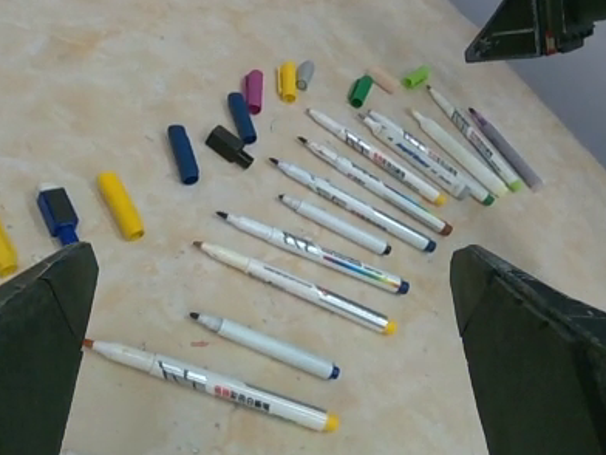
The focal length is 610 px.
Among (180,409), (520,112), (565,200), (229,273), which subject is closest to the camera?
(180,409)

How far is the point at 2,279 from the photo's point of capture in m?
0.281

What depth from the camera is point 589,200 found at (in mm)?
624

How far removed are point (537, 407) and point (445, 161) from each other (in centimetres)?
42.8

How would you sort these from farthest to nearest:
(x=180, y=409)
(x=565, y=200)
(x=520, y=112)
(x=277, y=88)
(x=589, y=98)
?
(x=589, y=98) → (x=520, y=112) → (x=565, y=200) → (x=277, y=88) → (x=180, y=409)

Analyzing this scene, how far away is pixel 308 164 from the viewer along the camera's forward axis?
0.441 meters

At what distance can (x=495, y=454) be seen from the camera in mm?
125

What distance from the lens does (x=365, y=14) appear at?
0.640m

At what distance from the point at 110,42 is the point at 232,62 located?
99mm

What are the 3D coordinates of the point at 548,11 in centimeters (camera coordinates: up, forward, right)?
(18.0, 49.9, 20.4)

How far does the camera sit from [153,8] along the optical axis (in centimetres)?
46.5

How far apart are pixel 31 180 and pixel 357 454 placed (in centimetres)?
22.6

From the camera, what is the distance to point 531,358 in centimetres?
10.7

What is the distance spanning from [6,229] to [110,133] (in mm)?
96

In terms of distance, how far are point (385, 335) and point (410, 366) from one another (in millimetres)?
23

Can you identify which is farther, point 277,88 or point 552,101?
point 552,101

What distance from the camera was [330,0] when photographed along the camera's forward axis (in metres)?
0.618

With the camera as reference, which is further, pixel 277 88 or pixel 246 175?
pixel 277 88

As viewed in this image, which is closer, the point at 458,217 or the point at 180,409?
the point at 180,409

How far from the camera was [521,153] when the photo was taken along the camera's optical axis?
61.4 cm

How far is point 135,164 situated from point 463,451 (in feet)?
0.833

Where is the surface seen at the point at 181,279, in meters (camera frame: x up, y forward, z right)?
(-0.028, 0.331, -0.067)

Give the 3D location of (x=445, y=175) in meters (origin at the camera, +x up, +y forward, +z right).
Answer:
(0.043, 0.504, 0.118)
